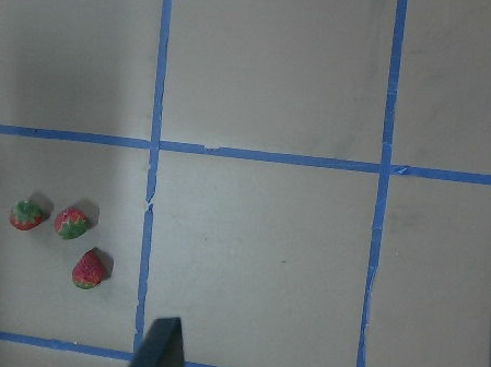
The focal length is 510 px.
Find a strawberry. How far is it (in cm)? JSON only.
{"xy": [89, 271], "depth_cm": 54.1}
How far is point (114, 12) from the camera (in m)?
0.539
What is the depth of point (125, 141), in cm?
54.7
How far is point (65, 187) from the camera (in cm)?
55.9
